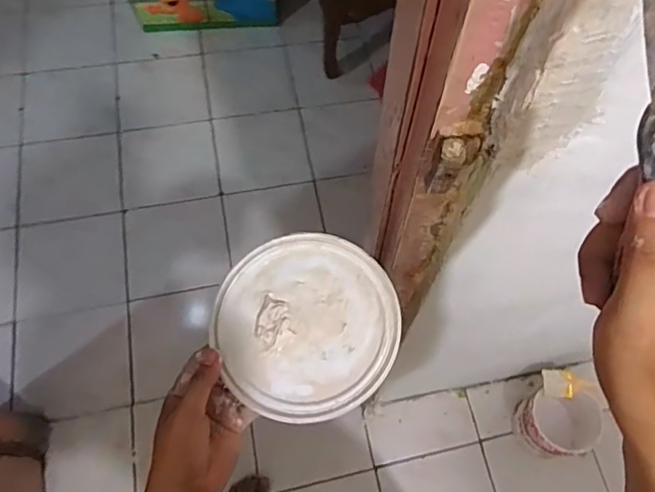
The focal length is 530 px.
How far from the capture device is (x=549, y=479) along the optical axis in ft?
4.645

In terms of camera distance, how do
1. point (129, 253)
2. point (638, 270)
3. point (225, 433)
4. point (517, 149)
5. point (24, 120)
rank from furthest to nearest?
1. point (24, 120)
2. point (129, 253)
3. point (225, 433)
4. point (517, 149)
5. point (638, 270)

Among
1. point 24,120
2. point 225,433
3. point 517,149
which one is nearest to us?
point 517,149

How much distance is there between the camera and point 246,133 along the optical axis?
191.7 centimetres

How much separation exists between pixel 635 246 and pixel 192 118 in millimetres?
1913

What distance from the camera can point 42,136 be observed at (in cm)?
196.0

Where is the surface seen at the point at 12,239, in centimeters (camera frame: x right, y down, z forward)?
(-102.1, -2.1, 185.4)

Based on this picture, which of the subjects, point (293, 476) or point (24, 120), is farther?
point (24, 120)

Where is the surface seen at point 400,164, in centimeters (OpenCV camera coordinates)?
(6.8, -7.4, 48.2)

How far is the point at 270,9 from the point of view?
2.058 meters

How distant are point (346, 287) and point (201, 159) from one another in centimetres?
145.6

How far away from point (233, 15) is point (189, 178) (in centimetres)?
68.0

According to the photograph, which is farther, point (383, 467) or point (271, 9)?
point (271, 9)

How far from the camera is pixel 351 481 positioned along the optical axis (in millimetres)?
1473

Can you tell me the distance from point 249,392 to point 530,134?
34.0 cm

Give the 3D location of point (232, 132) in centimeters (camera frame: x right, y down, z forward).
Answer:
(-32.9, -39.9, 192.4)

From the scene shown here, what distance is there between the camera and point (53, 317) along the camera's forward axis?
5.703 ft

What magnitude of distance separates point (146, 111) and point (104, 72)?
0.747 feet

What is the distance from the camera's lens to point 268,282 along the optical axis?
551 millimetres

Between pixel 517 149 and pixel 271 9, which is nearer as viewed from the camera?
pixel 517 149

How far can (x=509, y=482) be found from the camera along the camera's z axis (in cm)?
145.7

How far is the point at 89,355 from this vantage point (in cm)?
173.8

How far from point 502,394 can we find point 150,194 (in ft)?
4.276
